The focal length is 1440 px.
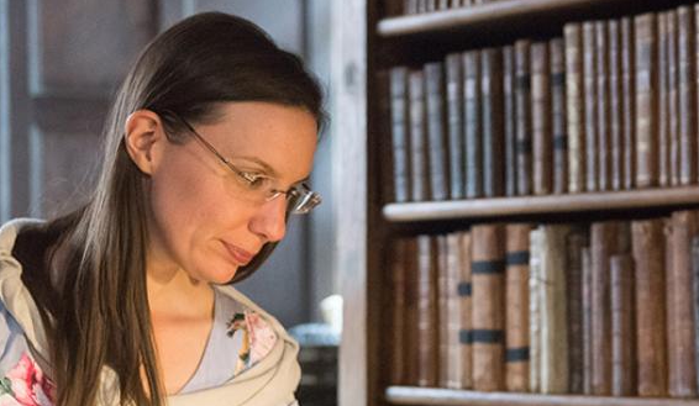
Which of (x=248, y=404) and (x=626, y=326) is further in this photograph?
(x=626, y=326)

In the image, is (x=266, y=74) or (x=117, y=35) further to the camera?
(x=117, y=35)

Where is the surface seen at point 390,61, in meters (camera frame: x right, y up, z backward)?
(0.09, 0.31, -3.15)

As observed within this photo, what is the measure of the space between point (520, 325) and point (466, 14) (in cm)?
64

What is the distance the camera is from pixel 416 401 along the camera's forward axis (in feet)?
9.93

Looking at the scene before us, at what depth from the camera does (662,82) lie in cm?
270

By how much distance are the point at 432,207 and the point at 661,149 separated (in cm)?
50

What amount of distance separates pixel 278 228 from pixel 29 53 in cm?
308

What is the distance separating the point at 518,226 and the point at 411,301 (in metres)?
0.30

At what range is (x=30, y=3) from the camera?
477 centimetres

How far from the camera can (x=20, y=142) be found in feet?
15.6

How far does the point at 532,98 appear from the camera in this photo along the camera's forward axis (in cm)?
288

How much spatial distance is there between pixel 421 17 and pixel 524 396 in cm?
81

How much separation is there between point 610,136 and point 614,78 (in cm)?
11

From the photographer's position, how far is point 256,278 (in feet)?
16.2

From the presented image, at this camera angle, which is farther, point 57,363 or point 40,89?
point 40,89

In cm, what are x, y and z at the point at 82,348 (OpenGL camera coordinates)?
(-34, -19, -183)

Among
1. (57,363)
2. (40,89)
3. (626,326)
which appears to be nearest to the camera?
(57,363)

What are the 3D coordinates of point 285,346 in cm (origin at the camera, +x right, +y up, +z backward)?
(-10, -22, -217)

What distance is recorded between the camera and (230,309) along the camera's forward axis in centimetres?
213

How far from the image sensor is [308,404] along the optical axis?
14.1 ft

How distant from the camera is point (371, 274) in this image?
307 cm

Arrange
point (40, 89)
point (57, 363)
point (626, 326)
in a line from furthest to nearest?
point (40, 89) → point (626, 326) → point (57, 363)
